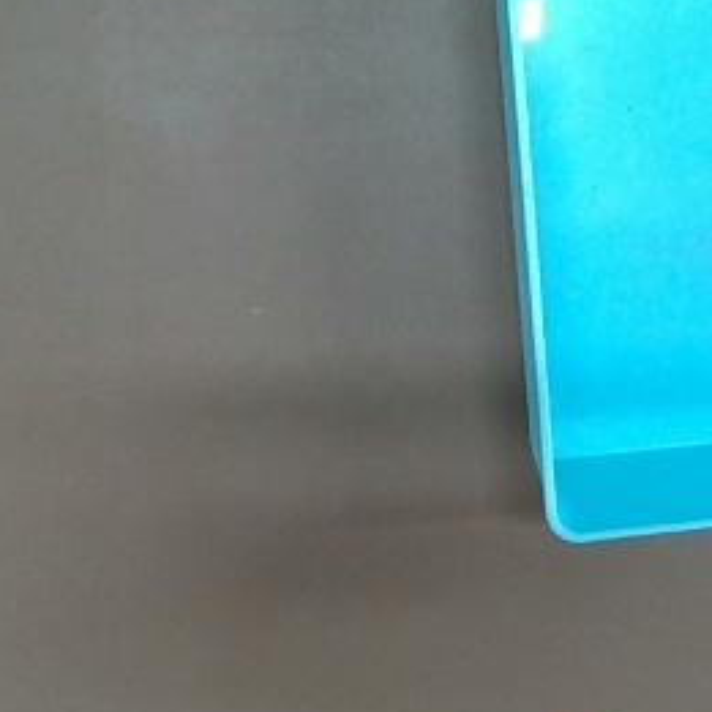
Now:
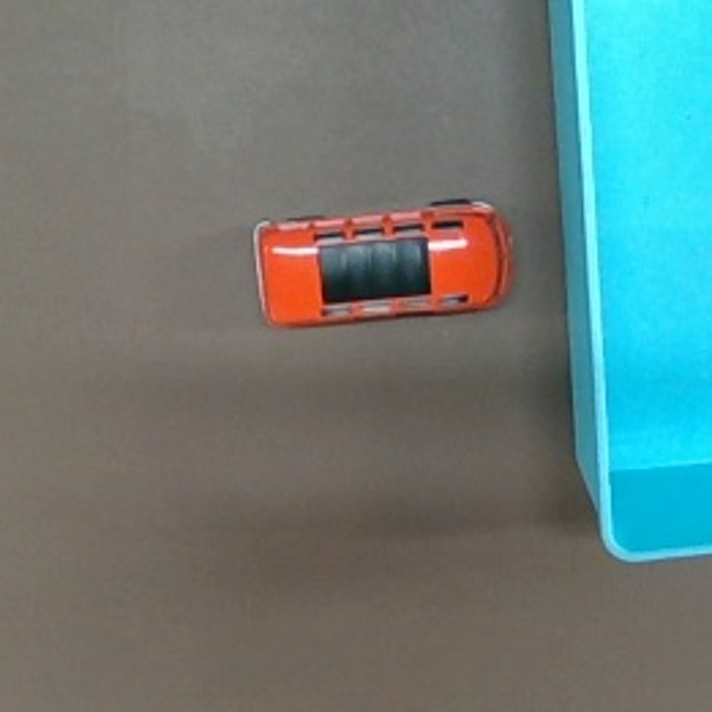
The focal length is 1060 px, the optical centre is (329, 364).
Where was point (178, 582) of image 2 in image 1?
[155, 575]
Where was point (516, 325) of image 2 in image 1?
[477, 319]
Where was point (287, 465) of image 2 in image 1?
[258, 458]
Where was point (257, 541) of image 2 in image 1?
[230, 533]
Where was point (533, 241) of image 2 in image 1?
[490, 235]
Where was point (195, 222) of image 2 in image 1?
[161, 224]
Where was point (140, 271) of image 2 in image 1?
[110, 273]
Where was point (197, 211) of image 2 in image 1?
[164, 214]
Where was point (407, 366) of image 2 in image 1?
[371, 360]
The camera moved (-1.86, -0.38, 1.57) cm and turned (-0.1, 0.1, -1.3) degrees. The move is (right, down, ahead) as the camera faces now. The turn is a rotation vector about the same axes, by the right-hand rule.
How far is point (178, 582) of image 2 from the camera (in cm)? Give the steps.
In image 1: (155, 575)
Lens distortion: small
Corrected for the turn = (155, 575) rotated by (0.1, -0.1, 1.3) degrees = (148, 569)
Disparity in x = 148 − 178 = -30 px
Pixels from centre = 148 − 329 = -181 px
Depth = (focal length × move right − pixels from centre × move ahead) / disparity = (1060 × (-1.86) − (-181) × 1.57) / (-30) = (-1971.6 − (-284.17)) / (-30) = -1687.43 / (-30) = 56.2 cm
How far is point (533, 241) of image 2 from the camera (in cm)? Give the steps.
In image 1: (490, 235)
Lens distortion: small
Corrected for the turn = (490, 235) rotated by (0.1, -0.1, 1.3) degrees = (491, 237)
Disparity in x = 491 − 533 = -42 px
Pixels from centre = 491 − 329 = 162 px
Depth = (focal length × move right − pixels from centre × move ahead) / disparity = (1060 × (-1.86) − 162 × 1.57) / (-42) = (-1971.6 − 254.34) / (-42) = -2225.94 / (-42) = 53.0 cm
